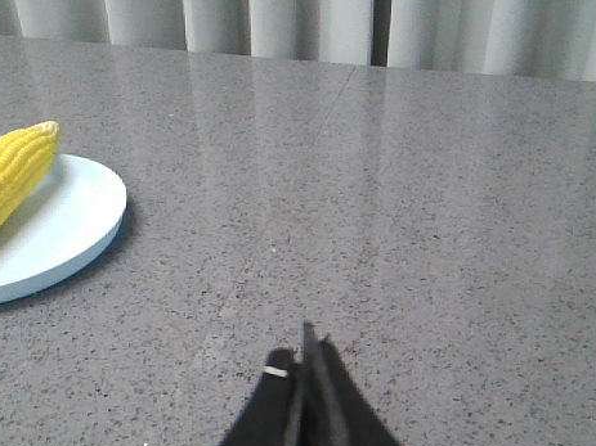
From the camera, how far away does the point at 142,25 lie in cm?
83.8

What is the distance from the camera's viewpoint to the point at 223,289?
404mm

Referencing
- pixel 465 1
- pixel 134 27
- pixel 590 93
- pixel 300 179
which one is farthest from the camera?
pixel 134 27

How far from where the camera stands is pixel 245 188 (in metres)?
0.516

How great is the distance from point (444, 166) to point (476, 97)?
0.570 ft

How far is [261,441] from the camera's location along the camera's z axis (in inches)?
3.20

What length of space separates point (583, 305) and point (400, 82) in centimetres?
39.6

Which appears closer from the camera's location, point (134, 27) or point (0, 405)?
point (0, 405)

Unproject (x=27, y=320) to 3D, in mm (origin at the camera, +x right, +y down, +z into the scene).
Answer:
(-161, 58, 380)

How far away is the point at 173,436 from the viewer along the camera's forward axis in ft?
1.015

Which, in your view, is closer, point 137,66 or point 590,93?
point 590,93

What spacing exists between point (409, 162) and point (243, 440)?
49.3cm

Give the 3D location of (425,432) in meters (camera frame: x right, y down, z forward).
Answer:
(0.062, 0.102, 0.312)

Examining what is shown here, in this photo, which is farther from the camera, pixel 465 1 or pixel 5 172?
pixel 465 1

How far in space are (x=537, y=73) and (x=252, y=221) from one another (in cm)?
46.7

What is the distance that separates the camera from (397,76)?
0.740 metres

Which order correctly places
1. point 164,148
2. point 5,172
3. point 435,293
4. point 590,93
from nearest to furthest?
point 435,293 → point 5,172 → point 164,148 → point 590,93

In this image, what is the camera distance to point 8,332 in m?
0.372

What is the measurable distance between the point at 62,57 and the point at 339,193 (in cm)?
47.9

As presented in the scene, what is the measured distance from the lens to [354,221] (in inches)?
18.61

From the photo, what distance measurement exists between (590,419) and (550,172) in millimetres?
268

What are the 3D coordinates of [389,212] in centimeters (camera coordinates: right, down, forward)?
(7.0, -0.8, 48.5)

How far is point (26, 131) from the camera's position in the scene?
0.493 meters
